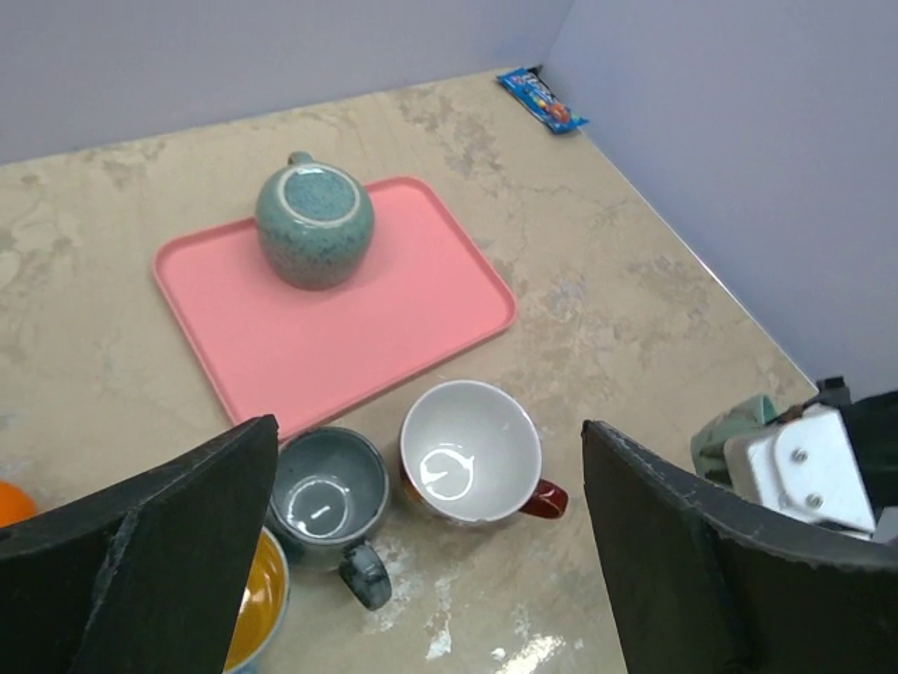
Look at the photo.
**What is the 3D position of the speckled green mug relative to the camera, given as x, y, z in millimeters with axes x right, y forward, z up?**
-125, 471, 113

